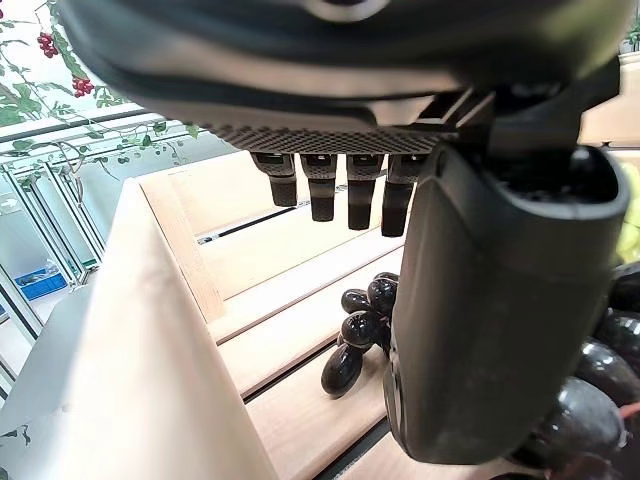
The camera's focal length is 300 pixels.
Which object, the point at (x=255, y=405) or the point at (x=424, y=21), has more distance to the camera? the point at (x=255, y=405)
Tell me the distance from the viewpoint to the point at (x=230, y=318). No need to be exact. Say it as you would aloud. twenty-seven centimetres
Which one is farther, camera-wise: the point at (x=594, y=394) or the point at (x=282, y=268)? the point at (x=282, y=268)
nearer the camera? the point at (x=415, y=399) or the point at (x=226, y=168) the point at (x=415, y=399)
